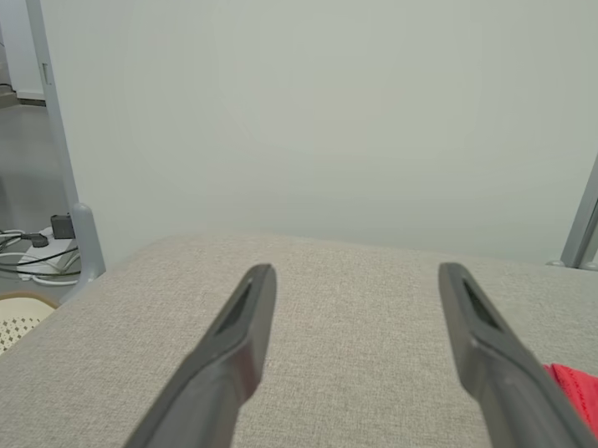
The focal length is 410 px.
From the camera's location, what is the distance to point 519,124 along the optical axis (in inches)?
25.90

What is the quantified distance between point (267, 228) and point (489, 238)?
0.438m

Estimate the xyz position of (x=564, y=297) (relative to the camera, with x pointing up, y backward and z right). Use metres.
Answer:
(-0.074, -0.375, 0.269)

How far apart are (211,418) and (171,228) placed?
0.860 meters

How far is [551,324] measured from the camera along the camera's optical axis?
33.1 cm

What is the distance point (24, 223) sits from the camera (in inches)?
58.79

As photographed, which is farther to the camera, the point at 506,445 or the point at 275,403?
the point at 275,403

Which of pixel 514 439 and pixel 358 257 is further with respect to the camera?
pixel 358 257

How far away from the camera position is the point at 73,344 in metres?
0.343

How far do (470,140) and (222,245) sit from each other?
1.515ft

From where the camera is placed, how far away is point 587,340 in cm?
30.8

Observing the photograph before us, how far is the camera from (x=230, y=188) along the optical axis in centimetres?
82.6

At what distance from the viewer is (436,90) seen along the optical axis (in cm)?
66.9

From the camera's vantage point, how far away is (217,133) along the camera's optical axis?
785mm

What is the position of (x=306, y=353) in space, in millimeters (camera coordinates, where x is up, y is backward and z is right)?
(-98, -308, 6)

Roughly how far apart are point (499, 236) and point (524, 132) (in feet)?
0.653

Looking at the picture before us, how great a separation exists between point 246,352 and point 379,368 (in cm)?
23.8

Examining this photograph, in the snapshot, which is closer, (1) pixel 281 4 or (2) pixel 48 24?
(1) pixel 281 4

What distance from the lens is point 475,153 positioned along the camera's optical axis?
0.693 m

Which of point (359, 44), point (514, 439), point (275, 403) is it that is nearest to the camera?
point (514, 439)

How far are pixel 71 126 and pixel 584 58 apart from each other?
0.914 meters

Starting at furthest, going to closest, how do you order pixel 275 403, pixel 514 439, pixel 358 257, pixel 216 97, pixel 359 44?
pixel 216 97, pixel 359 44, pixel 358 257, pixel 275 403, pixel 514 439

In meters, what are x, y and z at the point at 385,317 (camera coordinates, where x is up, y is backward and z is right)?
(-0.081, -0.348, 0.076)
